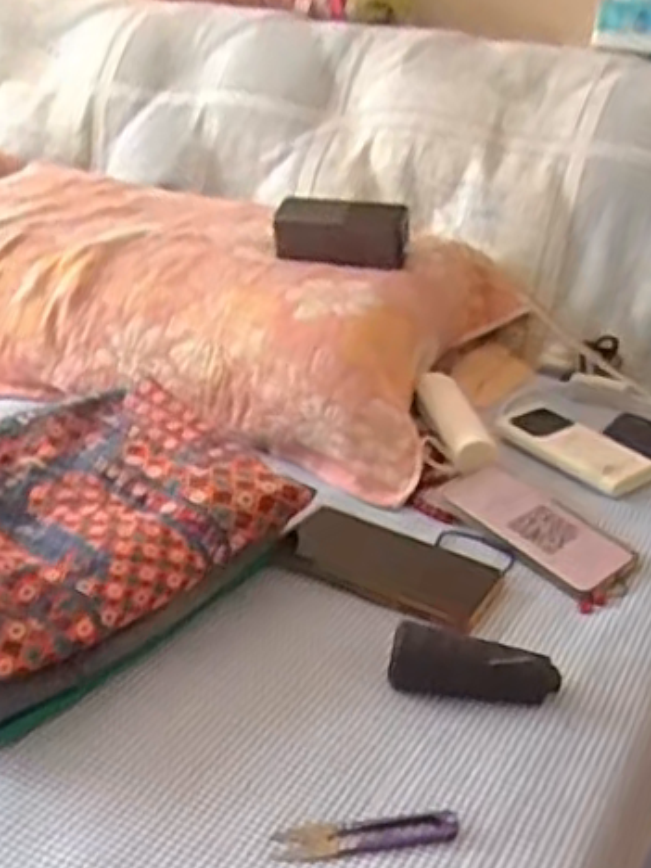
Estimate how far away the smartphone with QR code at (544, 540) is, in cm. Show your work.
Edges: (454, 477), (620, 583)
True span ~ 16.0 cm
Apparent span = sqrt((620 - 454)**2 + (583 - 477)**2) = 197 px
Focal length ~ 1050 px
Distance from the camera = focal length * true span / apparent span = 1050 * 16.0 / 197 = 85.3 cm
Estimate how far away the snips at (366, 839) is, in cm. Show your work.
Edges: (277, 847), (460, 826)
True span ~ 10.2 cm
Apparent span = sqrt((460 - 277)**2 + (847 - 826)**2) = 184 px
Distance from the camera = focal length * true span / apparent span = 1050 * 10.2 / 184 = 58.2 cm
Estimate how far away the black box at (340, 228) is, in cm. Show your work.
Edges: (272, 225), (409, 234)
True span ~ 13.7 cm
Apparent span = sqrt((409 - 272)**2 + (234 - 225)**2) = 137 px
Distance from the camera = focal length * true span / apparent span = 1050 * 13.7 / 137 = 105.0 cm
